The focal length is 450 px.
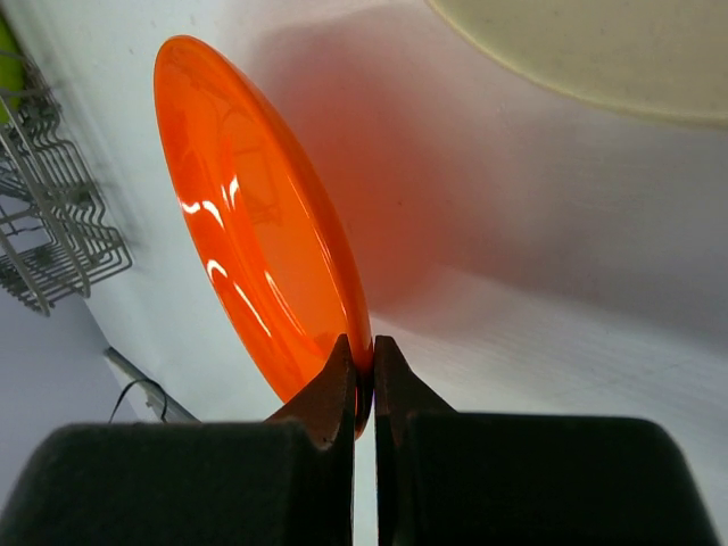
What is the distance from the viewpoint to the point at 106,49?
0.900 feet

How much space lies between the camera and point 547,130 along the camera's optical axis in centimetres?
12.1

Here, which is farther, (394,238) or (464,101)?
(394,238)

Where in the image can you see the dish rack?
(57, 226)

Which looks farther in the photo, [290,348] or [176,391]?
[176,391]

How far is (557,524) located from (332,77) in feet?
0.535

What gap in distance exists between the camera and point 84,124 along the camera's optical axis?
365 mm

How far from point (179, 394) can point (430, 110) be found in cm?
59.8

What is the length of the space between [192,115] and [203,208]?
0.047 metres

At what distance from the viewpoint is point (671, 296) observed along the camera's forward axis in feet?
0.394

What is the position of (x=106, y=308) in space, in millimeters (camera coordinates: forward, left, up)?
(691, 410, -51)

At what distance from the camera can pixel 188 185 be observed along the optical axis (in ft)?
0.698

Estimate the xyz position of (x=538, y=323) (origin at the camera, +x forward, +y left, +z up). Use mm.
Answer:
(154, -58, -16)

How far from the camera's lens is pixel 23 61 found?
14.60 inches

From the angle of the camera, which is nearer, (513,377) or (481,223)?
(481,223)

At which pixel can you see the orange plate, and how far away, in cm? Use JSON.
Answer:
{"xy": [253, 234], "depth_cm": 20.1}

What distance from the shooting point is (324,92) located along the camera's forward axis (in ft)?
0.557

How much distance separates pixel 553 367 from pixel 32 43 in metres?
0.448

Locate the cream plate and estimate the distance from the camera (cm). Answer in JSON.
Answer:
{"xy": [592, 52], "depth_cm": 10.6}

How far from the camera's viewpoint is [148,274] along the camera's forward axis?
17.42 inches
